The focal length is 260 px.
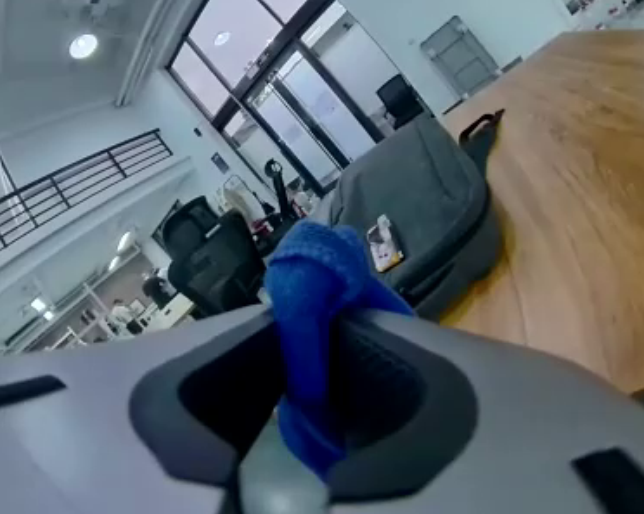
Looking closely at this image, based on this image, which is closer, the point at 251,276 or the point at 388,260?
the point at 388,260

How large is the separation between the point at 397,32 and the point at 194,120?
4170mm

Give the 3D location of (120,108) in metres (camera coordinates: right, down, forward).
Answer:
(-4.618, -3.067, 4.269)

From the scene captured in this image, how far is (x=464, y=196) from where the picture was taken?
0.317m

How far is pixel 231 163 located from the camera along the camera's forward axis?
16.022 feet

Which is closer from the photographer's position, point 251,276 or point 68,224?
point 251,276

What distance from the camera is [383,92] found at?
326.4cm

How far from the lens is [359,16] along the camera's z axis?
2557mm

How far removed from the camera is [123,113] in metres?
4.333

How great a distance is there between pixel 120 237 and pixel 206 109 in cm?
337.8

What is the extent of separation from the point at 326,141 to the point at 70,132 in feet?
17.035

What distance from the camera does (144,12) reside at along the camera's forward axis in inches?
108.16

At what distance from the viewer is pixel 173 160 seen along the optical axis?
4.815 metres

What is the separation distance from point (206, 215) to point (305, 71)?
3.747 meters

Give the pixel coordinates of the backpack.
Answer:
[421,203]

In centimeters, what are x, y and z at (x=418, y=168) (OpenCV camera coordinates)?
(15.5, -13.3, 38.9)

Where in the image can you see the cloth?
(314, 310)

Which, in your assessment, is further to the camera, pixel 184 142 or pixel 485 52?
pixel 184 142

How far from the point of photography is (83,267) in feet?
13.365
